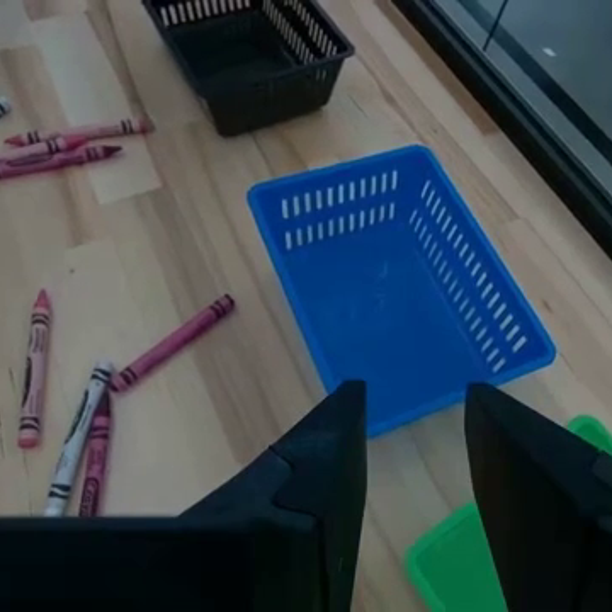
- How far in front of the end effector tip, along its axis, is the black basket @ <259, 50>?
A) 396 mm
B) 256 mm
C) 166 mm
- A) 396 mm
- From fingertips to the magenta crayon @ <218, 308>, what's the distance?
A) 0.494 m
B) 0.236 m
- B) 0.236 m
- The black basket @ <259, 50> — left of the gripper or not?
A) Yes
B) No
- A) Yes
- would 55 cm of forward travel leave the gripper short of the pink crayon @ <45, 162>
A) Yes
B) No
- B) No
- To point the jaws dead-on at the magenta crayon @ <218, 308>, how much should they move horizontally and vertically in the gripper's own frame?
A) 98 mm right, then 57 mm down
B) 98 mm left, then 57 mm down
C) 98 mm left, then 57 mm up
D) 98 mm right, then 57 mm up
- B) 98 mm left, then 57 mm down
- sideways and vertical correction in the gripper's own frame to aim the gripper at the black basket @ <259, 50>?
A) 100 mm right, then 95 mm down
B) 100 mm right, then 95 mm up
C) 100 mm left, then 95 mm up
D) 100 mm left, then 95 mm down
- C) 100 mm left, then 95 mm up
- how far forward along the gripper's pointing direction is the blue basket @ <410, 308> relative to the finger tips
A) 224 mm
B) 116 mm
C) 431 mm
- A) 224 mm
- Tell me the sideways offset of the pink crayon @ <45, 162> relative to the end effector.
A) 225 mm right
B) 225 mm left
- B) 225 mm left
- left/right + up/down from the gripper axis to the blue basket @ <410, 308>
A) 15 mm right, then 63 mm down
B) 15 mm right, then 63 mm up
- A) 15 mm right, then 63 mm down
